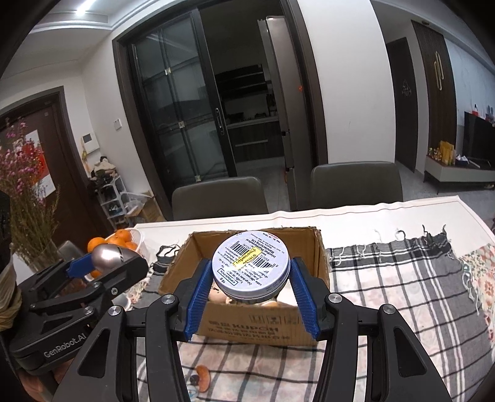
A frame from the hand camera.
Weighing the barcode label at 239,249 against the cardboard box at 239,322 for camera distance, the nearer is the barcode label.
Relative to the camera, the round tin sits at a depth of 110 millimetres.
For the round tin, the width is 45 millimetres.
